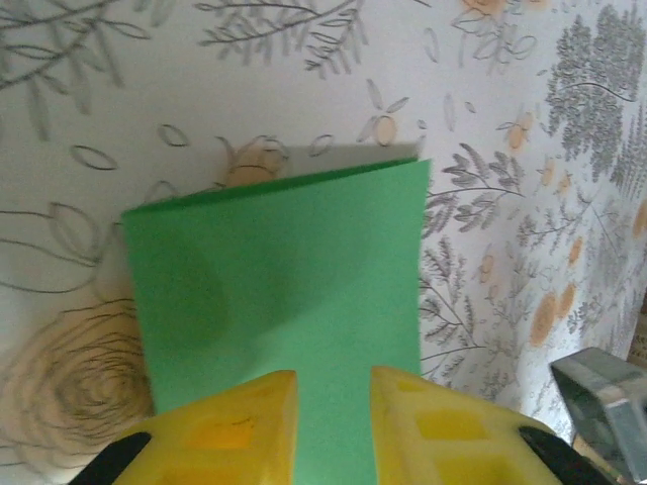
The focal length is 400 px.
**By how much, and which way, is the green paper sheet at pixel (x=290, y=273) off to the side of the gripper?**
1.2 cm left

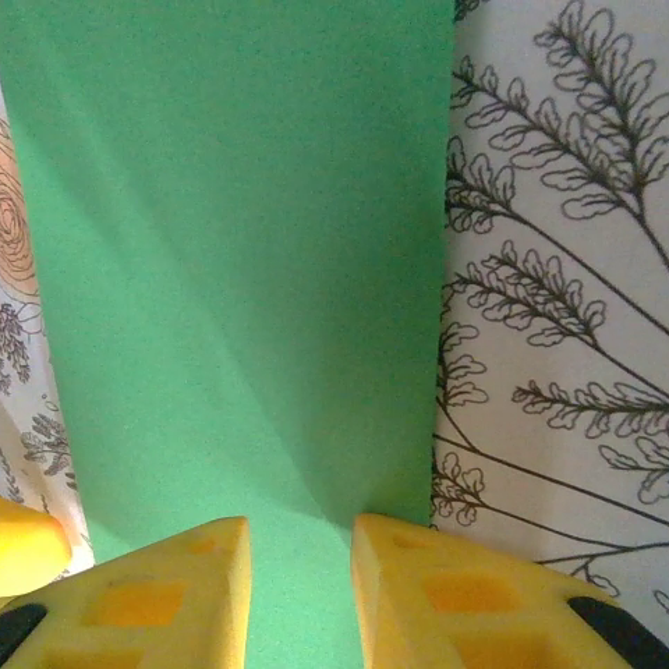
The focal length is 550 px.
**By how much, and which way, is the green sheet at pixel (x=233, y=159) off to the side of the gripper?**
1.1 cm left

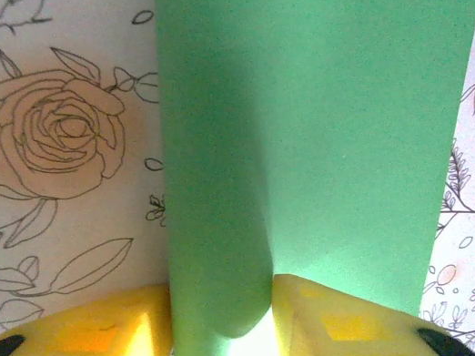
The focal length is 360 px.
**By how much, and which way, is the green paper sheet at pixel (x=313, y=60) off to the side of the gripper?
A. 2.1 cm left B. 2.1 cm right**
B

